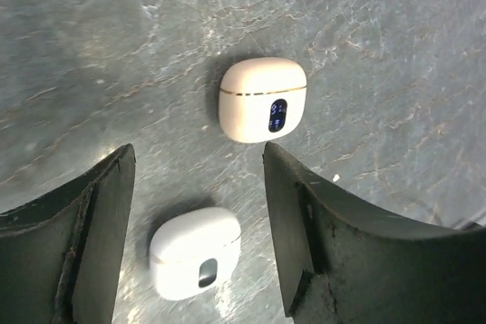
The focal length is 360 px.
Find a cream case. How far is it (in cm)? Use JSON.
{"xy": [262, 93], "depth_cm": 17.8}
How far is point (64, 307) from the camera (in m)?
0.081
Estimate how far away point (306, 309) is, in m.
0.099
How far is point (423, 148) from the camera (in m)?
0.342
